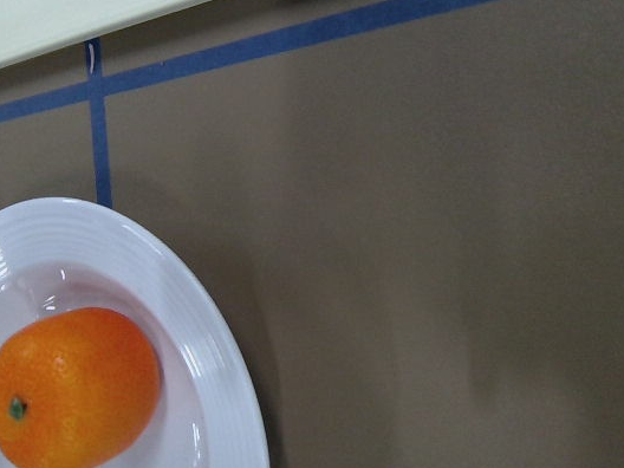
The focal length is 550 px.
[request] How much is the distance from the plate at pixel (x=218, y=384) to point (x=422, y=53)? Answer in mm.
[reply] 149 millimetres
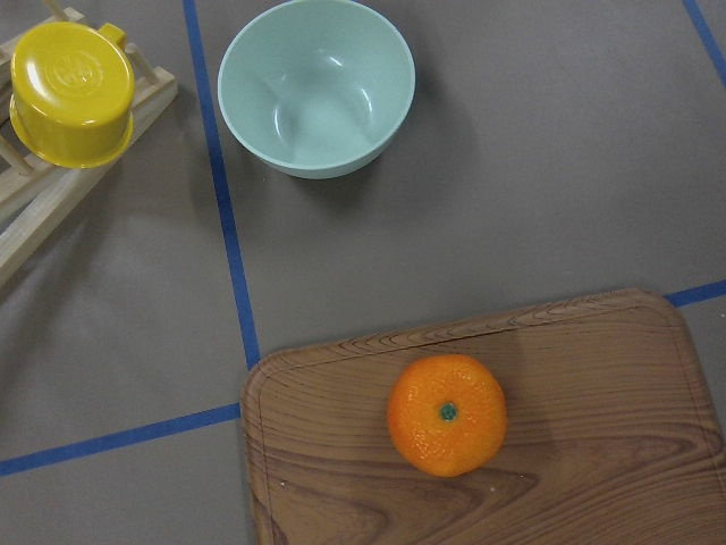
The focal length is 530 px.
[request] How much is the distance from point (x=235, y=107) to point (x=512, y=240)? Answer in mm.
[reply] 217 millimetres
